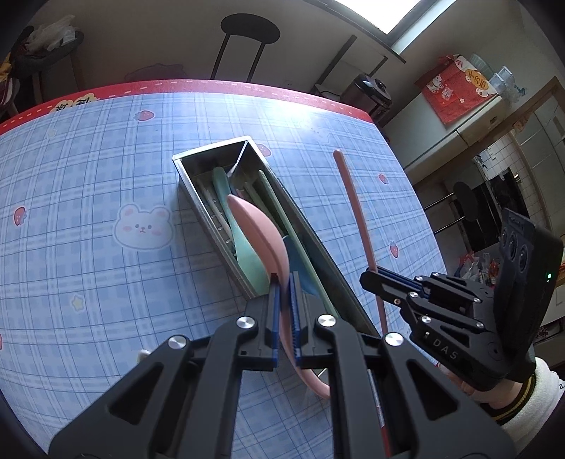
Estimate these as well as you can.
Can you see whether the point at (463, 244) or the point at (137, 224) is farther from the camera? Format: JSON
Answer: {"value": "point at (463, 244)"}
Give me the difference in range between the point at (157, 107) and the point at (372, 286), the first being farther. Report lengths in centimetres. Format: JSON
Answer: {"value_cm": 8.2}
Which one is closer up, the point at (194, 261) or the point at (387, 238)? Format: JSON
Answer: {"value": "point at (194, 261)"}
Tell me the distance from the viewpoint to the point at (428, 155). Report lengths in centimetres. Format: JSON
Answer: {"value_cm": 136.9}
